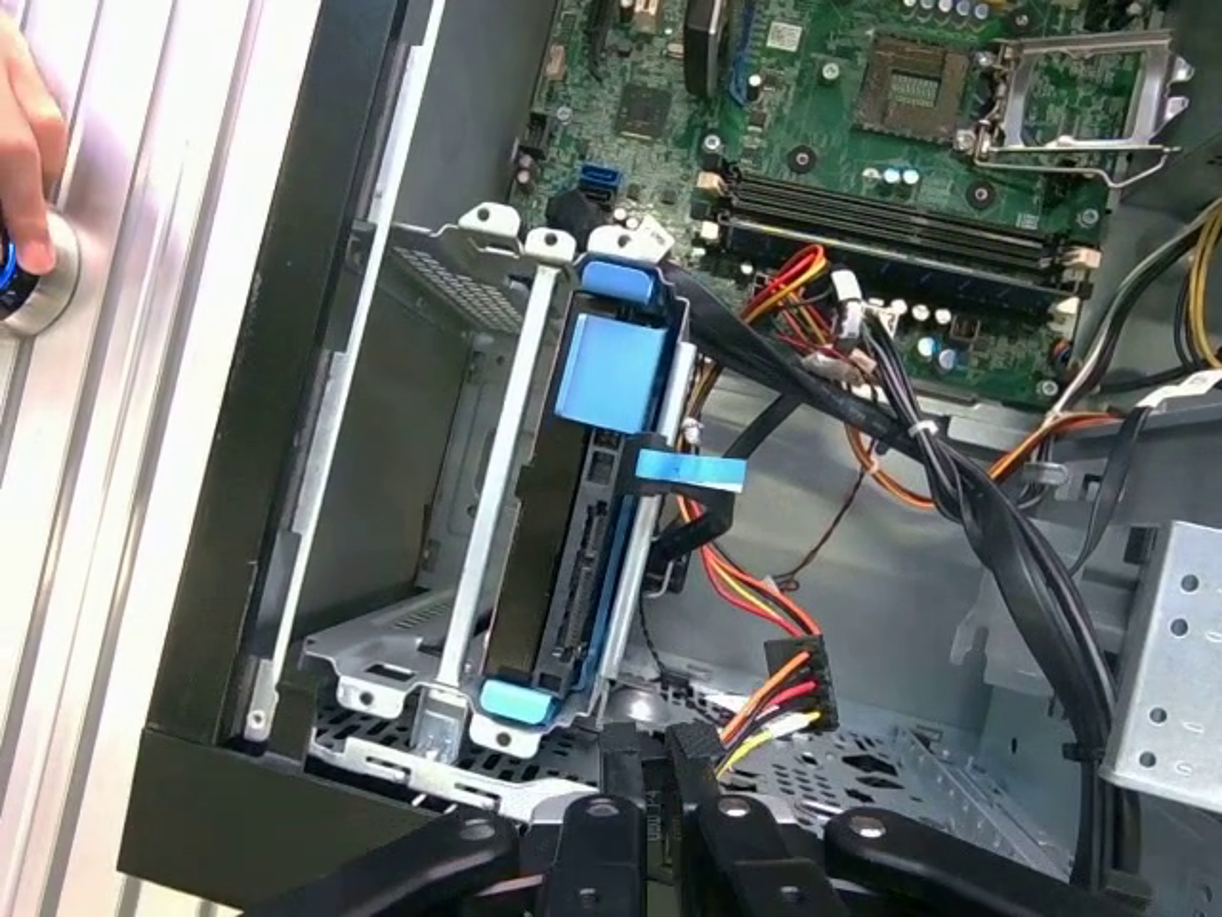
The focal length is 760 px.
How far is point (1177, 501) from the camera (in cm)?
22.0
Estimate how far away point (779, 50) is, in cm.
32.4
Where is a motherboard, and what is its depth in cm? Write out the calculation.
Location: (757, 125)
Edge pixels: (540, 73), (1106, 211)
Span in the image = √((1106 - 540)² + (211 - 73)²) = 583 px
Real span ≈ 24.6 cm
Distance = focal length × real span / span in the image = 760 × 24.6 / 583 = 32.1 cm
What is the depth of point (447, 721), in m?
0.19
